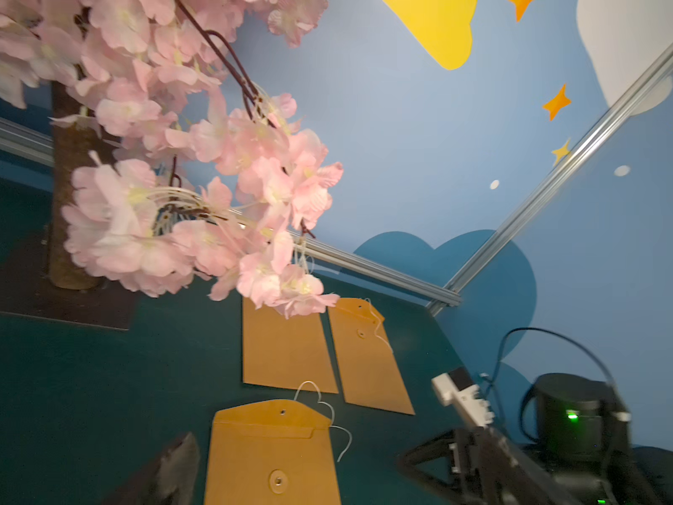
Is the gripper to the left of the dark base plate at pixel (19, 291) in the image? True or false?
false
What's the forward offset of the dark base plate at pixel (19, 291) from the fingertips along the tool axis?
8.6 in
